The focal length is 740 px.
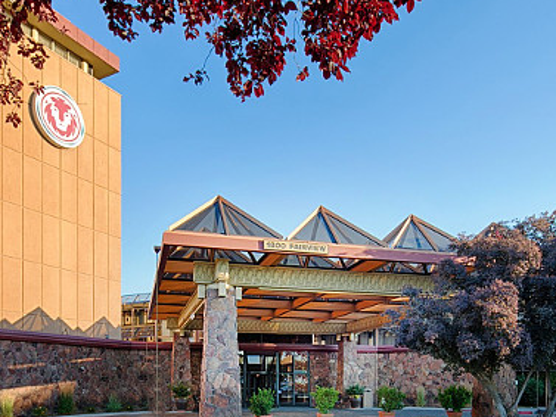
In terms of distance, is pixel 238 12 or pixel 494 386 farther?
pixel 494 386

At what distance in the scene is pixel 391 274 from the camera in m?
24.1

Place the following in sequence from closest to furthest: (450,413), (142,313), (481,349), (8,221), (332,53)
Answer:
1. (332,53)
2. (481,349)
3. (450,413)
4. (8,221)
5. (142,313)

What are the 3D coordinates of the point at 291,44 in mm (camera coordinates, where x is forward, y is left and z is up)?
(7528, -138, 1661)

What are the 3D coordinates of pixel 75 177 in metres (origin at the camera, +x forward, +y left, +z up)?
(44.36, 11.65, 1.82)

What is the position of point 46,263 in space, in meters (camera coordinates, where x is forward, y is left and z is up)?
(41.21, 12.33, -2.90)

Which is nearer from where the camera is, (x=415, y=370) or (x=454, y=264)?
(x=454, y=264)

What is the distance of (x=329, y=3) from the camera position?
6752 millimetres

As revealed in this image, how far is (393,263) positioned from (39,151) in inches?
990

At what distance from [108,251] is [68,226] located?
4.78 metres

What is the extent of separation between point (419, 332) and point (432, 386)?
22.3 meters

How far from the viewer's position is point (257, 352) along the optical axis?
137 ft

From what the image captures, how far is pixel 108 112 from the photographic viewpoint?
48284 mm

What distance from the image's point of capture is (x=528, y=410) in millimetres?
38282

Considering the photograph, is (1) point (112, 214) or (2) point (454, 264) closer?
(2) point (454, 264)

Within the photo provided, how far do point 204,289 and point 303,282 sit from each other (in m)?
3.33

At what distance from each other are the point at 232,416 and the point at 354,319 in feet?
55.0

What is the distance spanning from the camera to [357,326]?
3667 cm

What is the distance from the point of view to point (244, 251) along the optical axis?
19.9 metres

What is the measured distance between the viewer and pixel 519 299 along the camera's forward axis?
18.1 meters

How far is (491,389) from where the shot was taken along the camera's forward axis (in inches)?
756

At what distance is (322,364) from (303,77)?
115 ft

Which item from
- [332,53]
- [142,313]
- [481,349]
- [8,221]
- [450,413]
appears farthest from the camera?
[142,313]
